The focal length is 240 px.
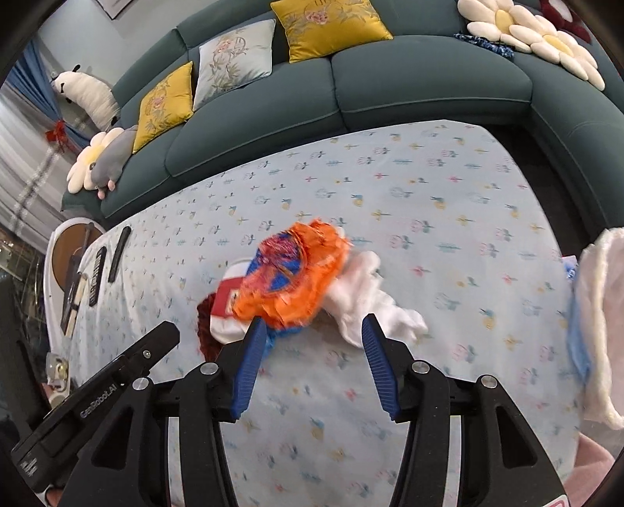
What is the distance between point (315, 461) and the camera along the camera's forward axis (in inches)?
6.76

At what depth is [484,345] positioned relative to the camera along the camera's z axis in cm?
16.9

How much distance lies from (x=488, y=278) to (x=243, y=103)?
33.63 inches

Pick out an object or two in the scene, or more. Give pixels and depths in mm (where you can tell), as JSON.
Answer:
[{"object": "white-lined trash bin", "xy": [601, 324]}, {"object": "crumpled white tissue", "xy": [371, 298], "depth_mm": 201}]

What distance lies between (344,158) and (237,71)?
2.644 ft

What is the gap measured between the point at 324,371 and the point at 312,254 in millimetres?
110

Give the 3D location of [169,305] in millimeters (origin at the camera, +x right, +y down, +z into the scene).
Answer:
(-221, 65, 320)

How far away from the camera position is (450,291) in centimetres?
20.2

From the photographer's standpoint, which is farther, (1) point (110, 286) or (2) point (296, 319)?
(1) point (110, 286)

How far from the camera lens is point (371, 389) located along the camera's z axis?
7.50 inches

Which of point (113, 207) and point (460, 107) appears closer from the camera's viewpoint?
point (460, 107)

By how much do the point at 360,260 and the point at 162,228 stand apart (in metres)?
0.401

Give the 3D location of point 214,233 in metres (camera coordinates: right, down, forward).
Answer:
(-0.152, -0.045, 0.349)

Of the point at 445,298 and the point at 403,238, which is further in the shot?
the point at 403,238

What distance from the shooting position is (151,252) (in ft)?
1.305

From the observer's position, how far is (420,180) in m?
0.265

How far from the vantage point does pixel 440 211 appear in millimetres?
239

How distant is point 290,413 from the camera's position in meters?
0.202
